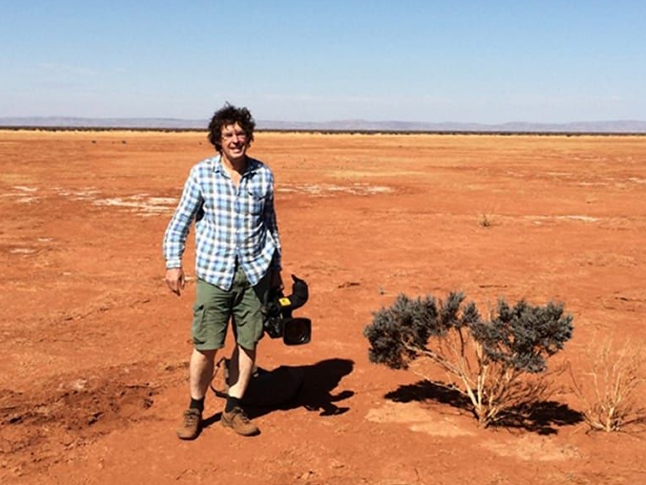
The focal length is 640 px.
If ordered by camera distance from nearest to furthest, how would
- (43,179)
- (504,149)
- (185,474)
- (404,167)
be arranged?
(185,474) < (43,179) < (404,167) < (504,149)

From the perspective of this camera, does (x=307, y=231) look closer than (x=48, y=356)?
No

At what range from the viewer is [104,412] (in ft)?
14.5

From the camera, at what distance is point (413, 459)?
12.6 ft

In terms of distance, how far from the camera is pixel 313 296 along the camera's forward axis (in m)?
7.49

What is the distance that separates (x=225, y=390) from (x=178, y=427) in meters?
0.63

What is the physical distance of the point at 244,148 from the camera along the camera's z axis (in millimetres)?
3688

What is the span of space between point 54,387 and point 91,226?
25.3 feet

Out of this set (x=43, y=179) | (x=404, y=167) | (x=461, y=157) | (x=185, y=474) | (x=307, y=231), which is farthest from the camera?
(x=461, y=157)

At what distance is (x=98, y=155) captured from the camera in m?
35.0

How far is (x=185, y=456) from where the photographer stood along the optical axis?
12.5 ft

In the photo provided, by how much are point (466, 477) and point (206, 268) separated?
6.14 ft

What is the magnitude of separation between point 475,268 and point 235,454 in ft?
18.9

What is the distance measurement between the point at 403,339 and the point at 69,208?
1165 centimetres

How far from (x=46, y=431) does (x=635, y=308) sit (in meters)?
6.03

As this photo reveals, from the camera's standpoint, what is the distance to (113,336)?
6024 millimetres

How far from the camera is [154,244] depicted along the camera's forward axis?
34.1 ft

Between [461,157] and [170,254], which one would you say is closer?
[170,254]

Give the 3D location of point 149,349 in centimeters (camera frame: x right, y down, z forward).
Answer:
(-154, 95, 568)

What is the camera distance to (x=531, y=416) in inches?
176

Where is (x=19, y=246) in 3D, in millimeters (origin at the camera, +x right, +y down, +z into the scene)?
(-4759, 57, 10024)

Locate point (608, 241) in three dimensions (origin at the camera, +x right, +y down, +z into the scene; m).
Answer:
(4.86, -0.03, 11.07)

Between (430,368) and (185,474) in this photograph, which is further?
(430,368)
